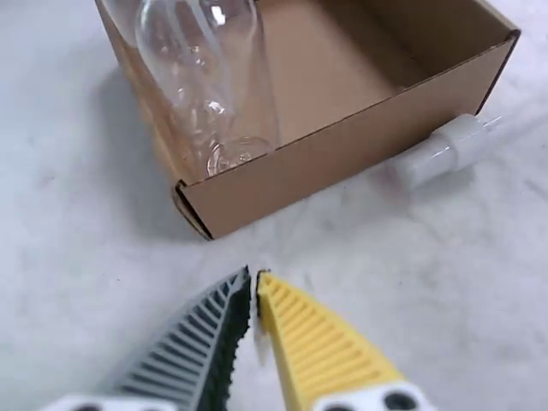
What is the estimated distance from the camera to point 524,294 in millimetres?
163

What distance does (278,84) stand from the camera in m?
0.228

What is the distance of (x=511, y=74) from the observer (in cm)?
22.1

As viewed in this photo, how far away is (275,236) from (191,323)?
0.283 feet

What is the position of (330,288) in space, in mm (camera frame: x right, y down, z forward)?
(24, 36, 170)

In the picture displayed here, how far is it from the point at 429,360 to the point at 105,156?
189 millimetres

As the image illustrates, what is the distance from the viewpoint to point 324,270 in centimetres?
17.4

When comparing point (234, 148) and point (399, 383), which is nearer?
point (399, 383)

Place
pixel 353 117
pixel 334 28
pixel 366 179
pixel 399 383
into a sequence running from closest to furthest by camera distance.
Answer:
pixel 399 383 → pixel 353 117 → pixel 366 179 → pixel 334 28

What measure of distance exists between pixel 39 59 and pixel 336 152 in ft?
0.709

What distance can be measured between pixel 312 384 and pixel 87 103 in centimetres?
21.9

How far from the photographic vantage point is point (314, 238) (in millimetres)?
182

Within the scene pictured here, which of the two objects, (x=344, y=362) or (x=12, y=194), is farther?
(x=12, y=194)

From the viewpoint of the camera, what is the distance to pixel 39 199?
0.672ft

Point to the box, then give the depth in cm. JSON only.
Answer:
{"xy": [360, 77], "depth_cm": 22.6}

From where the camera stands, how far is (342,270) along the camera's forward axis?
0.173m

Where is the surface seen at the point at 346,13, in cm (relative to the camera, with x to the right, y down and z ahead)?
(4.6, -12.6, 25.3)

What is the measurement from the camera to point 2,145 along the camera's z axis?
0.737 feet
